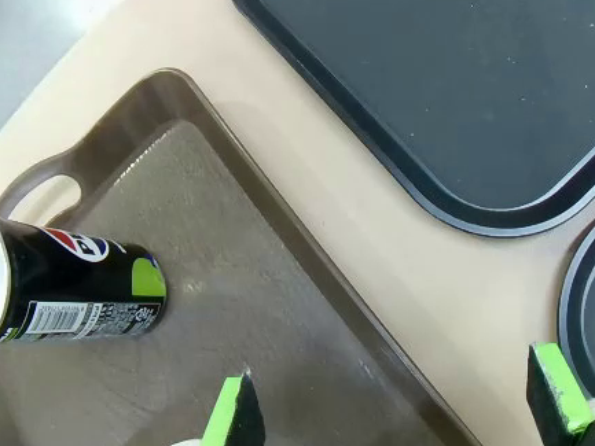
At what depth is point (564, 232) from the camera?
0.221 m

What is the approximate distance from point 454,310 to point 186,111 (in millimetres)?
186

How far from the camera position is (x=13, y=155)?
332 millimetres

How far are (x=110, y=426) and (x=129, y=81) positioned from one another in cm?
21.8

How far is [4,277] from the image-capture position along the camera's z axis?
6.47 inches

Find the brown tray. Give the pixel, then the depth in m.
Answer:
(322, 279), 0.249 m

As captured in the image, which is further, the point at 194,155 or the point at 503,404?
the point at 194,155

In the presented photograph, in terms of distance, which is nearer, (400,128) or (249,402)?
(249,402)

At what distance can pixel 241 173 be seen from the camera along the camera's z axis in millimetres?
270

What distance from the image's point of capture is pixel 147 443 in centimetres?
26.7

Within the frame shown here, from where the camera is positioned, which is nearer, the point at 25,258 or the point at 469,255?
the point at 25,258

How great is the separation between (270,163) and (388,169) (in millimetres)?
66

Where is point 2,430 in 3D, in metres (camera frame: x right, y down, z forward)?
(-0.220, 0.146, 0.296)

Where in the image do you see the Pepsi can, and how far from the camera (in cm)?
(52, 282), 18.6 cm

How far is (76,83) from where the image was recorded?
0.322 meters

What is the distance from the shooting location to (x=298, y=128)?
0.268 metres

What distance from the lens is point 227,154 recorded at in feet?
0.899

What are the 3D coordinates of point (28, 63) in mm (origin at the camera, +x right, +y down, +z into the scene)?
(-779, -451, 1232)

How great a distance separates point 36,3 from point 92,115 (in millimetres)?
1286
